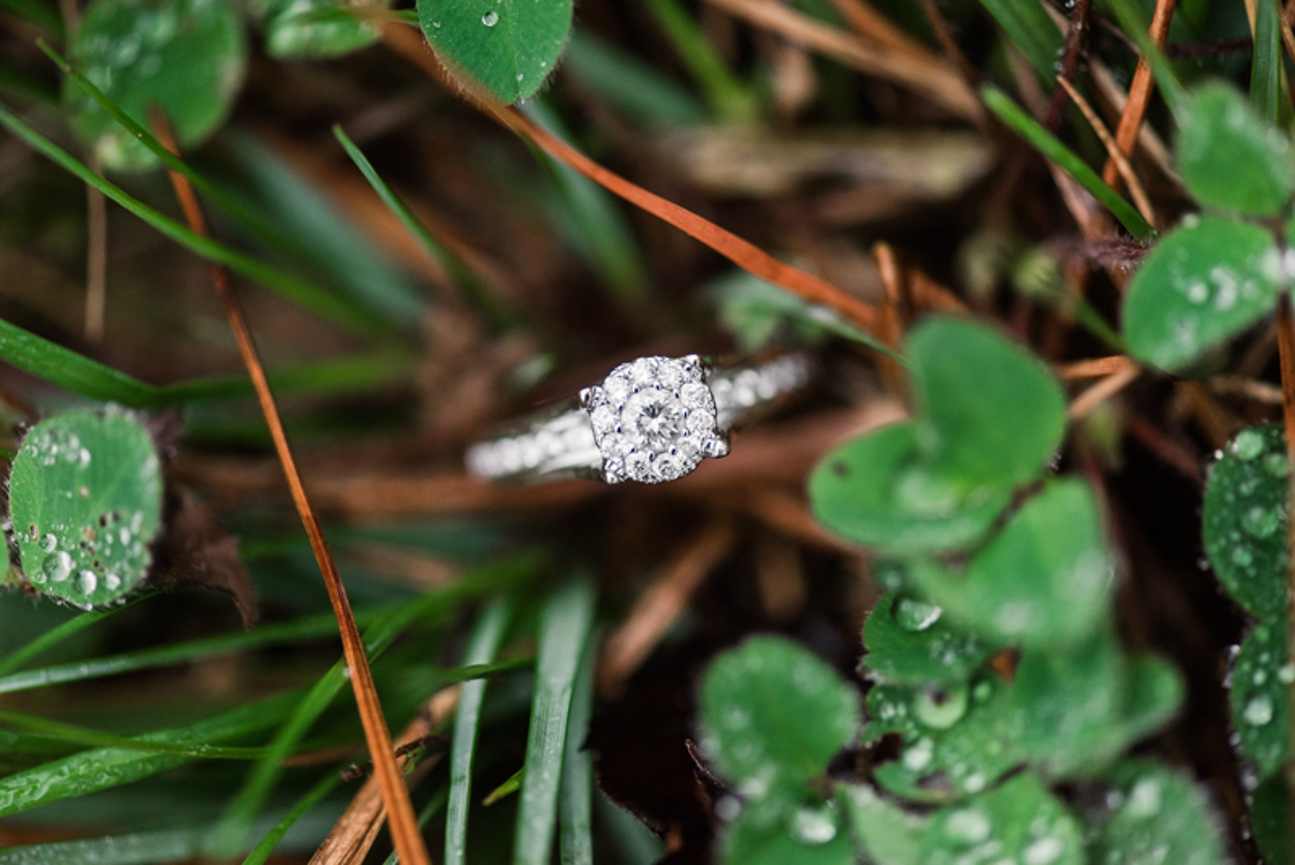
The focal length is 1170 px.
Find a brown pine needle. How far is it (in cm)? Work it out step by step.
Location: (640, 195)
Edges: (382, 34), (873, 331)
Size in the image = √((873 - 382)² + (331 - 34)²) = 574 px
True size ≈ 3.3 cm
Depth = focal length · true size / size in the image = 1170 · 3.3 / 574 = 6.7 cm
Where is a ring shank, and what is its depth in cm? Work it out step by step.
Location: (575, 431)
Edges: (468, 470), (811, 366)
Size in the image = √((811 - 468)² + (470 - 366)²) = 358 px
True size ≈ 2.2 cm
Depth = focal length · true size / size in the image = 1170 · 2.2 / 358 = 7.2 cm
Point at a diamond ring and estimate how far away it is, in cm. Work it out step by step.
Location: (638, 423)
Edges: (470, 468), (810, 371)
Size in the image = √((810 - 470)² + (468 - 371)²) = 354 px
True size ≈ 1.9 cm
Depth = focal length · true size / size in the image = 1170 · 1.9 / 354 = 6.3 cm
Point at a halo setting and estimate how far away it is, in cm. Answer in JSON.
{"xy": [654, 420], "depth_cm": 6.1}
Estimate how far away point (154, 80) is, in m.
0.07
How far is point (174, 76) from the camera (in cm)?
7.5
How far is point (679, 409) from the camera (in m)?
0.06
